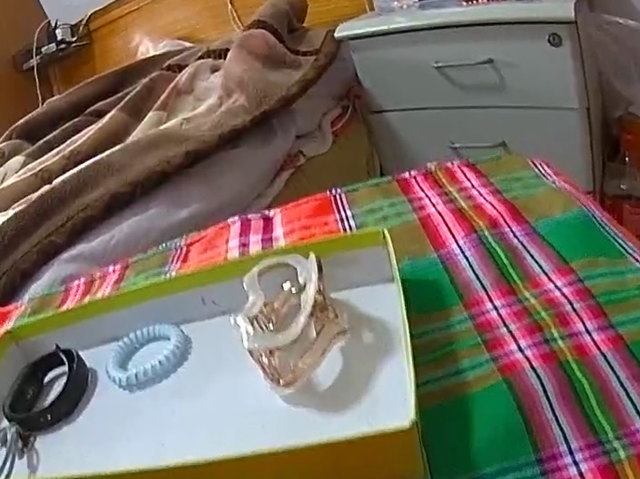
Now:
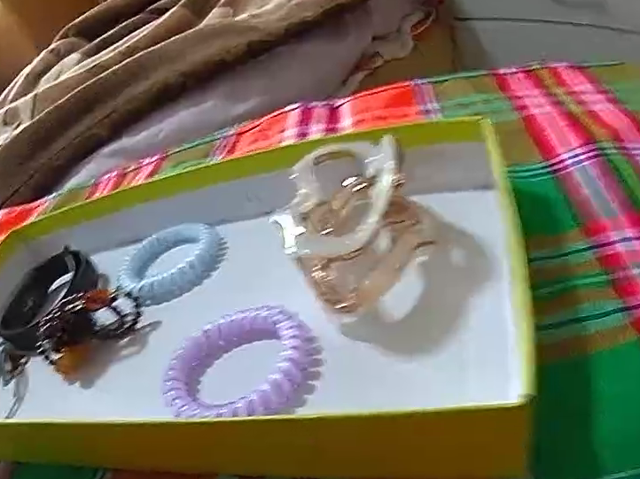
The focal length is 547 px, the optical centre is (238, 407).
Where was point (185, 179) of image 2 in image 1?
[152, 289]
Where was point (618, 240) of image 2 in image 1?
[490, 308]
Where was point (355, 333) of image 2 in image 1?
[294, 400]
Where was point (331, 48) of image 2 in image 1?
[259, 151]
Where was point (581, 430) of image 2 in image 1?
[460, 445]
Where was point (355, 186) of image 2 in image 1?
[291, 289]
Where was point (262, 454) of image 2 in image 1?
out of view
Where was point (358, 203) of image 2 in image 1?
[293, 303]
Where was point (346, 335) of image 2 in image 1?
[288, 402]
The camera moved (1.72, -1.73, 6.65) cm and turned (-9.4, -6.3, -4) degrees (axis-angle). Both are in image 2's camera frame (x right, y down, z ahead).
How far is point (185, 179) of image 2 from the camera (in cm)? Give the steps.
Match in image 1: (152, 289)
Lens distortion: too large to triangulate
Depth ≈ 25.5 cm
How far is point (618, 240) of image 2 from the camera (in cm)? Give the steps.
Match in image 1: (490, 308)
Lens distortion: too large to triangulate
Depth ≈ 15.9 cm
